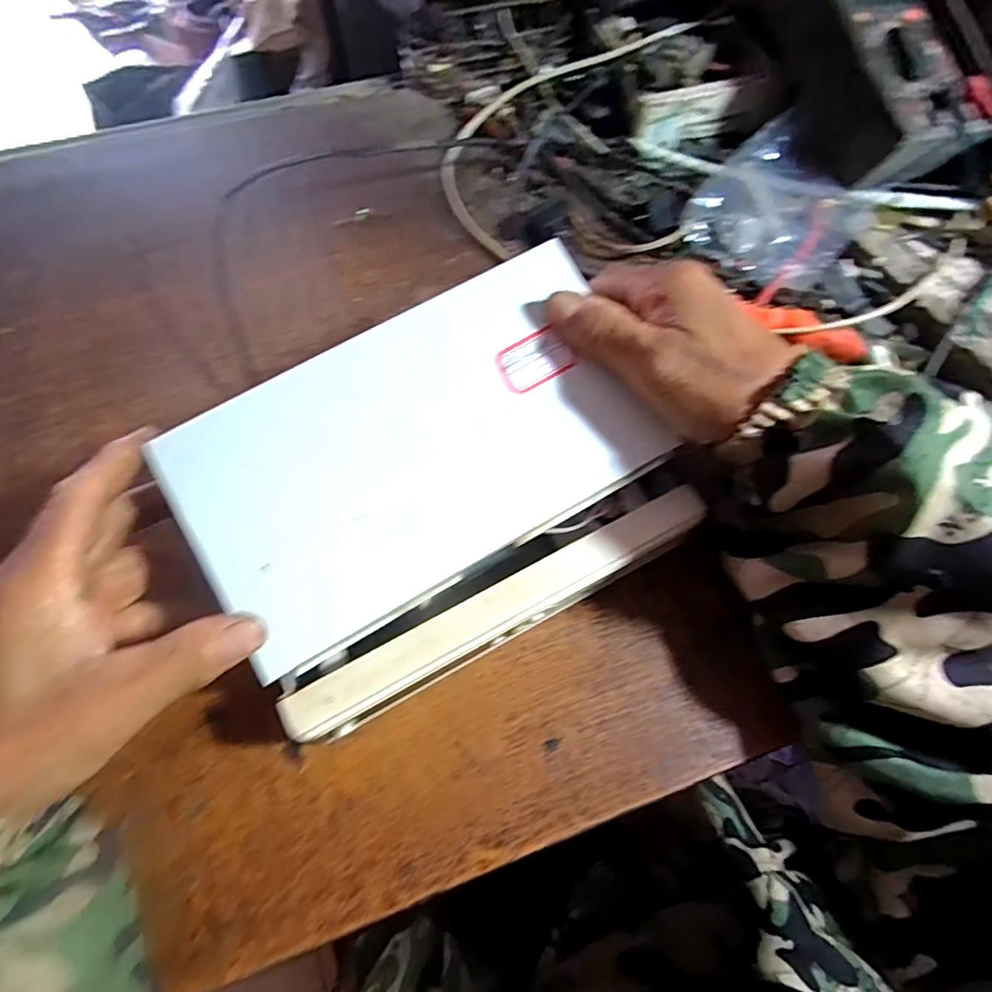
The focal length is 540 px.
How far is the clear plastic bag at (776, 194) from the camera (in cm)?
38.7
